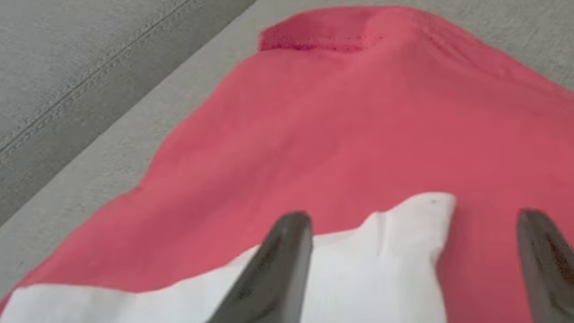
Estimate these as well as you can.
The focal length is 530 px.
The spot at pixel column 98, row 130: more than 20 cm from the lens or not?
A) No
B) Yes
B
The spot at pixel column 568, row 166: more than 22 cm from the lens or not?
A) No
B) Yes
A
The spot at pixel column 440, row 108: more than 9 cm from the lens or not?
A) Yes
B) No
A
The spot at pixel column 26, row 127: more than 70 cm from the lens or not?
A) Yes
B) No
B
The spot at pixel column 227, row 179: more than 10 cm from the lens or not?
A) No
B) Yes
B
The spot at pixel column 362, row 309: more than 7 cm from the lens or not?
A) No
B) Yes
B
